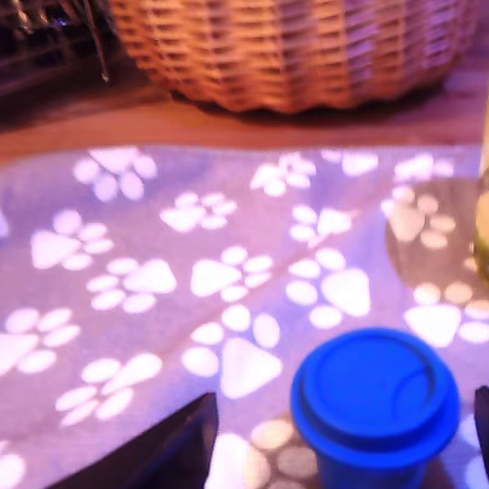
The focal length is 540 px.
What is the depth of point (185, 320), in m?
0.189
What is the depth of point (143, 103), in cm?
34.4
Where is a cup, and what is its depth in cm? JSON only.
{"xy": [375, 404], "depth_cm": 11.1}
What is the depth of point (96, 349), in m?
0.180
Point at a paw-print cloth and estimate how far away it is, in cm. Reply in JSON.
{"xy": [118, 283], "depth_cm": 20.5}
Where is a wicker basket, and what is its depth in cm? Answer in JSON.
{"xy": [289, 51], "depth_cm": 27.5}
